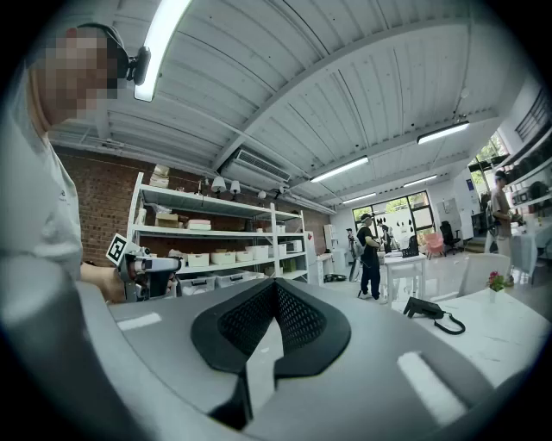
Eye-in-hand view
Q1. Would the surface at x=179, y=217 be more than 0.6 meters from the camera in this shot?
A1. yep

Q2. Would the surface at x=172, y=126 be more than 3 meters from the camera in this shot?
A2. nope

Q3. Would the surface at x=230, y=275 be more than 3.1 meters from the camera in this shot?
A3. nope

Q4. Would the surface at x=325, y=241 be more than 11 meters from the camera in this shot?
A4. nope

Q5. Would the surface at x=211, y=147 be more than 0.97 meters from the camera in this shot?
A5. yep

